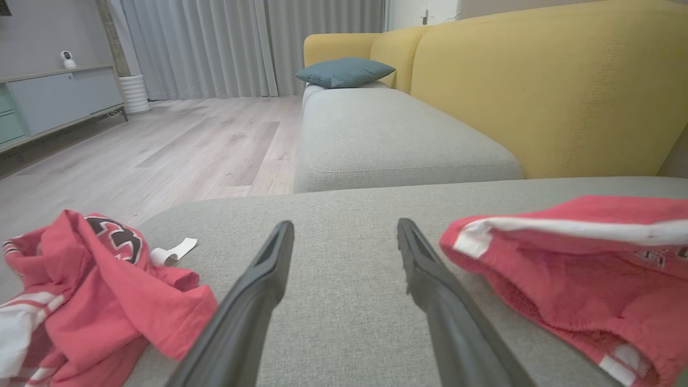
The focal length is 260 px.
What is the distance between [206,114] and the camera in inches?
103.11

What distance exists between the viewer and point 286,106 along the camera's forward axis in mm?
2932

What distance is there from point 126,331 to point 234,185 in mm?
1170

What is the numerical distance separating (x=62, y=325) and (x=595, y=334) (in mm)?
395

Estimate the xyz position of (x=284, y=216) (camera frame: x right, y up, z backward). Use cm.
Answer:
(-8.3, -1.5, -36.7)

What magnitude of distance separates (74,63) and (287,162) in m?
2.352

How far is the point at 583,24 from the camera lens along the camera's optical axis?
0.524 meters

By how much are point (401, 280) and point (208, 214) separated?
294 millimetres

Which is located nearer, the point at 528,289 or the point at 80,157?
the point at 528,289

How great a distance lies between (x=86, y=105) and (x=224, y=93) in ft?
5.453

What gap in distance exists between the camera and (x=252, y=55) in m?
3.233

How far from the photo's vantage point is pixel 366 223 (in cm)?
33.6

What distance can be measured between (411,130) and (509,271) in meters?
0.592

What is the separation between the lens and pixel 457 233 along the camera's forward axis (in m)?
0.208

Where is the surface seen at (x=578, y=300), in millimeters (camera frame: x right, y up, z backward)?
(182, -74, -195)

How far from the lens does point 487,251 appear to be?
194mm

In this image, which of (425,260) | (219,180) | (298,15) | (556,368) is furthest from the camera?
(298,15)

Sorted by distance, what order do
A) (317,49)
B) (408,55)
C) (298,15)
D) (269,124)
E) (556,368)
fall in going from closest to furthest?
(556,368) → (408,55) → (269,124) → (317,49) → (298,15)

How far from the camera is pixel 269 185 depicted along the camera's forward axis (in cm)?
127.8

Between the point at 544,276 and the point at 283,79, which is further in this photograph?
the point at 283,79

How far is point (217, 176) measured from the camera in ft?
4.474

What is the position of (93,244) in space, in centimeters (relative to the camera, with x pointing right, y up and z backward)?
(-21.2, -3.3, -21.3)

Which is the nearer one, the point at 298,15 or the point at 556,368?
the point at 556,368
